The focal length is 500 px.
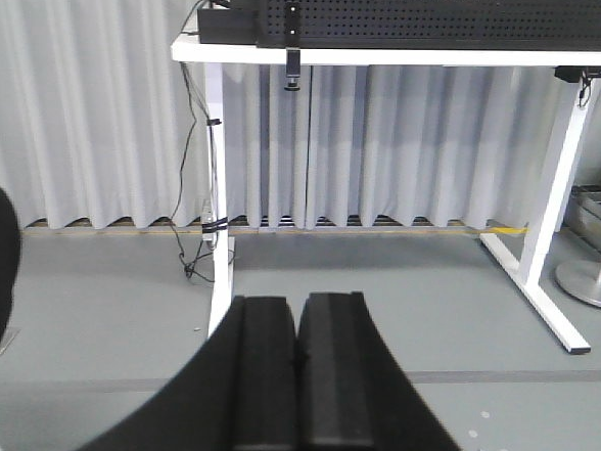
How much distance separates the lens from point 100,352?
4.634 feet

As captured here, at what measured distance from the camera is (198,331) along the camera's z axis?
1502 mm

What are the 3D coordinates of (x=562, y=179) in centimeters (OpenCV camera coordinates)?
(79.8, -14.1, 154.3)

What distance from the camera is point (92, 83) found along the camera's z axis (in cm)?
175.0

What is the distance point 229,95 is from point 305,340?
69.86 inches

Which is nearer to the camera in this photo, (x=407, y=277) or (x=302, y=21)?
(x=302, y=21)

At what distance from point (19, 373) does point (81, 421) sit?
26.1 cm

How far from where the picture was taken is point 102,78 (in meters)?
1.76

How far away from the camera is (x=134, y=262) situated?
5.954 ft

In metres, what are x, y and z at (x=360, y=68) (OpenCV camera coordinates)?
(0.212, -0.559, 1.764)

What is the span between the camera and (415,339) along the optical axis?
1518 millimetres

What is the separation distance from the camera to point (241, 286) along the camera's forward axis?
5.652ft

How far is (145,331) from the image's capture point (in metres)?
1.49

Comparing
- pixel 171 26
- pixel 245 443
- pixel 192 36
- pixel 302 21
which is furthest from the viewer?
pixel 171 26

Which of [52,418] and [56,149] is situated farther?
[56,149]

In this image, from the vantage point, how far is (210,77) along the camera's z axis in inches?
51.12

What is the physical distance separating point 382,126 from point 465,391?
978 millimetres

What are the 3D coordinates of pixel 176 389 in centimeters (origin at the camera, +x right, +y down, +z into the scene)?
(-2.0, 2.6, 8.2)

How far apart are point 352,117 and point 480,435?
111.5 cm

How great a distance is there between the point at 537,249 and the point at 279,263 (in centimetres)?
87.6

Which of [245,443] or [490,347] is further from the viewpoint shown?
[490,347]

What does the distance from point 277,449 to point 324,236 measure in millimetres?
1963

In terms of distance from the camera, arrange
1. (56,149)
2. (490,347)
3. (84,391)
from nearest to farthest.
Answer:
(84,391)
(490,347)
(56,149)
